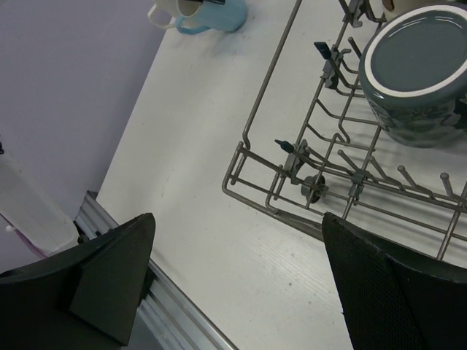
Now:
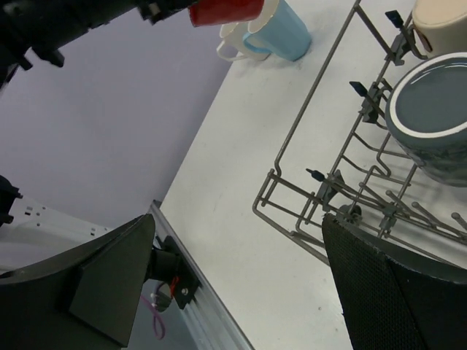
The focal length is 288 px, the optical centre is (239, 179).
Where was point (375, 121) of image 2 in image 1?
[335, 87]
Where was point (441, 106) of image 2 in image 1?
[420, 62]
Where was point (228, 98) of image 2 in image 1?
[165, 71]
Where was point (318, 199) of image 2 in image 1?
[286, 172]
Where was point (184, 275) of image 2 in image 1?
hidden
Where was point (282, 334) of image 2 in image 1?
[254, 315]
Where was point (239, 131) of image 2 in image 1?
[182, 107]
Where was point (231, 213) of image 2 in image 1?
[182, 196]
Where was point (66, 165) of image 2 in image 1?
out of view
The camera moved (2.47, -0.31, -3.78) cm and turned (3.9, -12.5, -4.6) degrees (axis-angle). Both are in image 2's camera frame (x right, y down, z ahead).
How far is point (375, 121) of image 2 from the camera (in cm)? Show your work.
Same point in image 1: (335, 87)
Lens distortion: small
Without the rotation = (335, 87) rotated by (-3.9, 12.5, 4.6) degrees = (416, 111)
Parallax in x = 416 - 375 = 41 px
Pixels from centre = 416 - 239 = 177 px
Depth = (focal length · move right - pixels from centre · move ahead) / parallax = (288 · 2.47 - 177 · (-3.78)) / 41 = (711.36 - (-669.06)) / 41 = 1380.42 / 41 = 33.7 cm
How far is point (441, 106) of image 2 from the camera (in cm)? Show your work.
Same point in image 1: (420, 62)
Lens distortion: small
Without the rotation = (420, 62) rotated by (-3.9, 12.5, 4.6) degrees = (527, 84)
Parallax in x = 527 - 441 = 86 px
Pixels from centre = 527 - 239 = 288 px
Depth = (focal length · move right - pixels from centre · move ahead) / parallax = (288 · 2.47 - 288 · (-3.78)) / 86 = (711.36 - (-1088.64)) / 86 = 1800 / 86 = 20.9 cm
